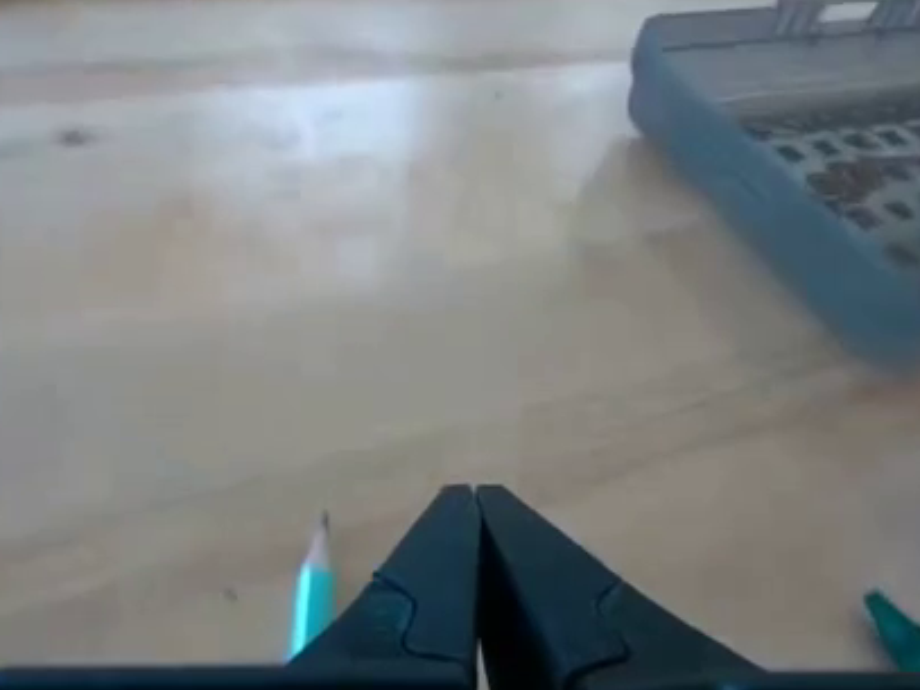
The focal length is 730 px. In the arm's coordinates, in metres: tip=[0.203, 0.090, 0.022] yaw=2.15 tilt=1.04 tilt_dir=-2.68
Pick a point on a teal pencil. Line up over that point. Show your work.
Teal pencil: at (308, 600)
Spot straight below the gripper: (434, 615)
Error right in the picture ≈ -0.023 m
Error up in the picture ≈ 0.001 m
Picture right, in the arm's axes = (cos(yaw), sin(yaw)) = (cos(2.15), sin(2.15)) = (-0.547, 0.837)
Picture up, in the arm's axes = (-sin(yaw), cos(yaw)) = (-0.837, -0.547)
Move = error right × picture right + error up × picture up = -0.023 × (-0.547, 0.837) + 0.001 × (-0.837, -0.547) = (0.012, -0.020) m
Goal = tip + move = (0.203, 0.090) + (0.012, -0.020) = (0.215, 0.070) m
Length of the move = √(0.012² + (-0.020)²) = 0.023 m
Lined up before the move (within 0.02 m)? 0.023 ≥ 0.02, so no
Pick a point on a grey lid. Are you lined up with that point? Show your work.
Grey lid: at (873, 154)
Spot straight below the gripper: (434, 615)
Error right in the picture ≈ 0.160 m
Error up in the picture ≈ 0.175 m
Picture right, in the arm's axes = (cos(yaw), sin(yaw)) = (cos(2.15), sin(2.15)) = (-0.547, 0.837)
Picture up, in the arm's axes = (-sin(yaw), cos(yaw)) = (-0.837, -0.547)
Move = error right × picture right + error up × picture up = 0.160 × (-0.547, 0.837) + 0.175 × (-0.837, -0.547) = (-0.234, 0.038) m
Goal = tip + move = (0.203, 0.090) + (-0.234, 0.038) = (-0.031, 0.128) m
Length of the move = √((-0.234)² + 0.038²) = 0.237 m
Lined up (within 0.02 m)? 0.237 ≥ 0.02, so no
